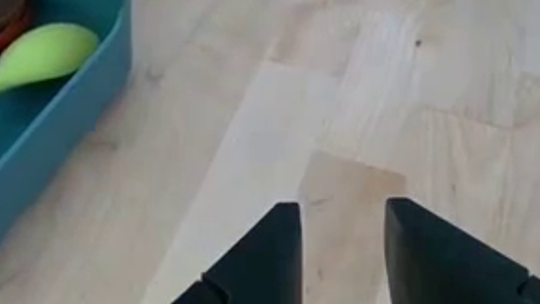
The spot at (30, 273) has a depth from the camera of 27.3 cm.
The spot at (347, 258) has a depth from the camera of 27.5 cm.
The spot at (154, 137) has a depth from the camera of 31.4 cm.
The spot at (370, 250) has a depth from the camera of 27.7 cm.
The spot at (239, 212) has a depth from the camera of 28.9 cm.
